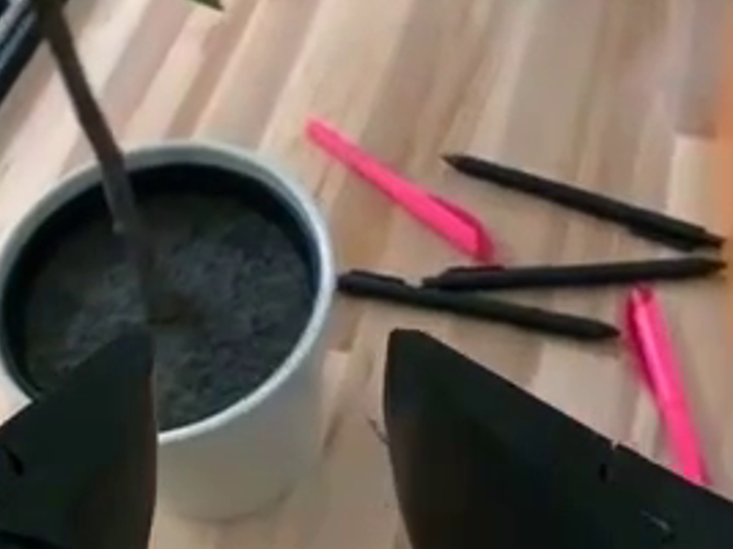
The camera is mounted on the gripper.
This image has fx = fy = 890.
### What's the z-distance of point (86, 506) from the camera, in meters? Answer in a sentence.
From the lens, point (86, 506) is about 0.064 meters away.

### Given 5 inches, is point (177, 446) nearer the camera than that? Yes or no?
no

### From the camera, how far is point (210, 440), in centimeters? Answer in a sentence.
Point (210, 440) appears at a camera distance of 29.9 centimeters.

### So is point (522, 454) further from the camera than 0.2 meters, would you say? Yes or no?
no

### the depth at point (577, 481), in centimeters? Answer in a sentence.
Relative to the camera, point (577, 481) sits at a depth of 7.4 centimeters.

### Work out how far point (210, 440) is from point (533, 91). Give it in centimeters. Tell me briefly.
Straight-line distance, point (210, 440) to point (533, 91): 32.8 centimeters.

